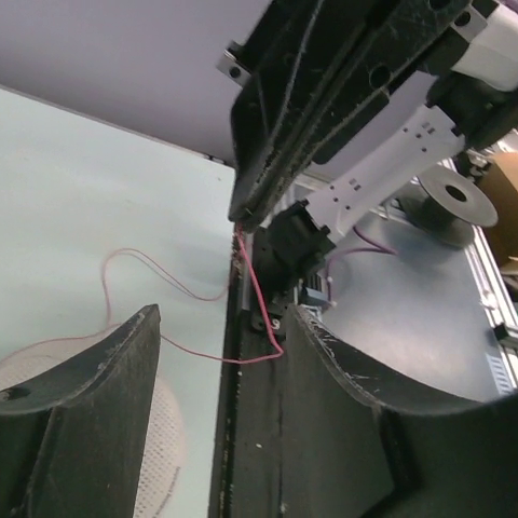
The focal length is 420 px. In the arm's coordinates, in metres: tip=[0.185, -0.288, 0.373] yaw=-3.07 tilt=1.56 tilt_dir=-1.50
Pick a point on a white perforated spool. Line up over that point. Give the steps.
White perforated spool: at (164, 448)
Going straight down, the gripper lands at: (105, 497)
Offset right in the image ≈ 0.042 m
Offset up in the image ≈ 0.033 m
Image right, in the arm's axes = (cos(yaw), sin(yaw)) = (cos(-3.07), sin(-3.07)) = (-0.997, -0.072)
Image up, in the arm's axes = (-sin(yaw), cos(yaw)) = (0.072, -0.997)
Move = offset right * image right + offset up * image up = 0.042 * (-0.997, -0.072) + 0.033 * (0.072, -0.997) = (-0.039, -0.036) m
Target = tip + move = (0.185, -0.288) + (-0.039, -0.036) = (0.146, -0.324) m
Distance to move = sqrt((-0.039)^2 + (-0.036)^2) = 0.053 m
Lined up before the move (within 0.02 m)? 0.053 >= 0.02, so no
